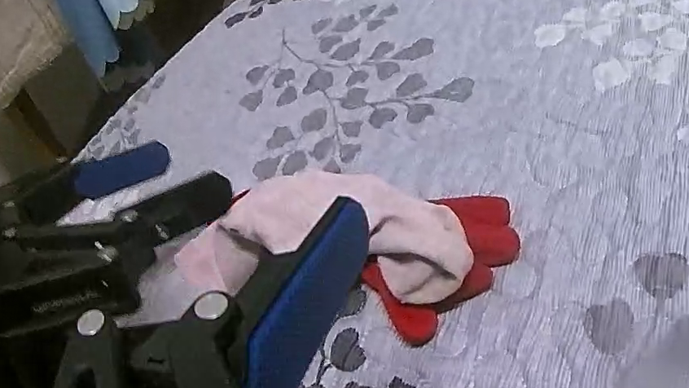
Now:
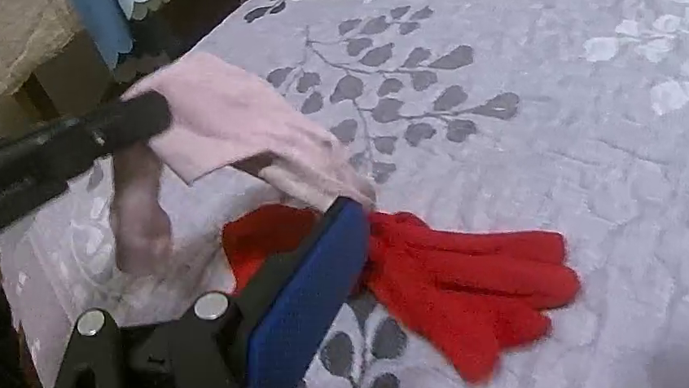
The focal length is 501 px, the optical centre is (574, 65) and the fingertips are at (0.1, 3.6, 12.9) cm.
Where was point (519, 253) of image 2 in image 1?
[467, 217]
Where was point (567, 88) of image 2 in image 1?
[517, 71]
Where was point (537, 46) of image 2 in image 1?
[492, 36]
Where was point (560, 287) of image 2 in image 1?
[504, 246]
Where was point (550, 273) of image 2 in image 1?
[495, 234]
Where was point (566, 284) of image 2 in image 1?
[509, 243]
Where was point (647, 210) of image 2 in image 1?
[585, 176]
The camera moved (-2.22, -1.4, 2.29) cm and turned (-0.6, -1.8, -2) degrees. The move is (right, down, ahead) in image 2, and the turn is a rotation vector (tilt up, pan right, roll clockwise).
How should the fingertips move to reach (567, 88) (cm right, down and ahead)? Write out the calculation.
Match in image 1: (517, 71)
Lens distortion: small
Without the rotation = (517, 71) rotated by (0.6, 1.8, 2) degrees = (533, 64)
Shift in x = 533 - 567 = -34 px
Pixels from centre = 533 - 574 = -41 px
Depth = (focal length · move right - pixels from centre · move ahead) / shift = (501 · (-2.22) - (-41) · 2.29) / (-34) = (-1112.22 - (-93.89)) / (-34) = -1018.33 / (-34) = 30.0 cm
Right of the camera = (x - centre x) · depth / focal length = (567 - 574) · 30.0 / 501 = -0.4 cm
Down from the camera = (y - centre y) · depth / focal length = (88 - 65) · 30.0 / 501 = 1.4 cm
From the fingertips = (right, down, depth) - fingertips = (-0.4, 1.4, 30.0) - (0.1, 3.6, 12.9) = (-0.5, -2.2, 17.1) cm
Would closing now pinch that exact spot? no
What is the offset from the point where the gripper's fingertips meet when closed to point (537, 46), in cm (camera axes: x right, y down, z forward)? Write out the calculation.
Match in image 1: (492, 36)
Lens distortion: small
Without the rotation = (492, 36) rotated by (0.6, 1.8, 2) degrees = (509, 28)
Shift in x = 509 - 537 = -28 px
Pixels from centre = 509 - 574 = -65 px
Depth = (focal length · move right - pixels from centre · move ahead) / shift = (501 · (-2.22) - (-65) · 2.29) / (-28) = (-1112.22 - (-148.85)) / (-28) = -963.37 / (-28) = 34.4 cm
Right of the camera = (x - centre x) · depth / focal length = (537 - 574) · 34.4 / 501 = -2.5 cm
Down from the camera = (y - centre y) · depth / focal length = (46 - 65) · 34.4 / 501 = -1.3 cm
From the fingertips = (right, down, depth) - fingertips = (-2.5, -1.3, 34.4) - (0.1, 3.6, 12.9) = (-2.6, -4.9, 21.5) cm
Would closing now pinch that exact spot? no
